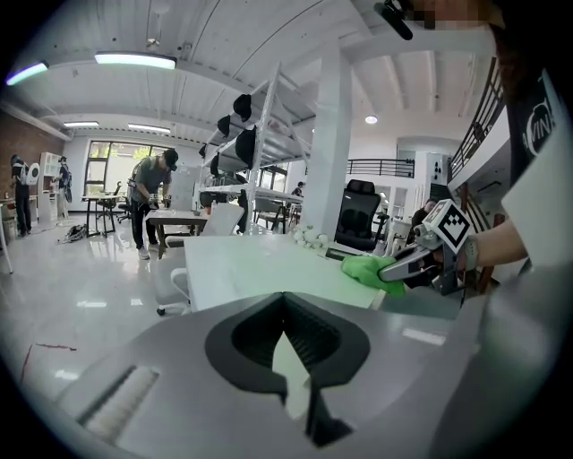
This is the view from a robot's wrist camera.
| closer to viewer point (313, 167) vs the cloth at (368, 268) | cloth at (368, 268) |
| closer to viewer point (265, 247) vs point (389, 132) | point (265, 247) |
| real distance point (313, 167) to the cloth at (368, 268) (millimeters) | 917 |
| camera range to point (329, 106) (millimeters) | 830 |
| depth separation point (228, 147) to point (244, 125) (millimeters) | 297 |
| 3D distance between point (329, 106) and point (265, 247) (millimeters) | 1175 |
